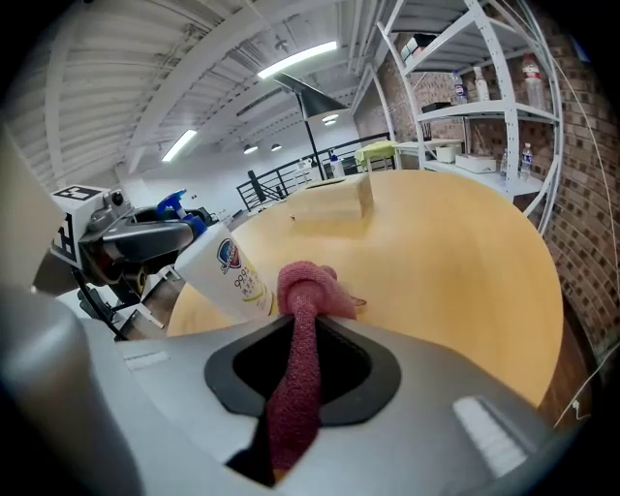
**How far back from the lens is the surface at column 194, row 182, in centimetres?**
The z-distance from the camera to the surface at column 194, row 182 is 358.4 cm.

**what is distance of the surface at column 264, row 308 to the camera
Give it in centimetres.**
Measured from the camera, the surface at column 264, row 308 is 19.3 cm away.

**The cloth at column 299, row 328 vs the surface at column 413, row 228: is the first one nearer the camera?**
yes

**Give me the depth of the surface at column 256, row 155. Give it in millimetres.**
The distance from the camera to the surface at column 256, row 155 is 4954 mm.

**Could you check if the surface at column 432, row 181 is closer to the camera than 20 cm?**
no

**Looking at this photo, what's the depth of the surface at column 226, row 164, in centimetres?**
Along the camera's viewing axis, the surface at column 226, row 164 is 446.2 cm out.

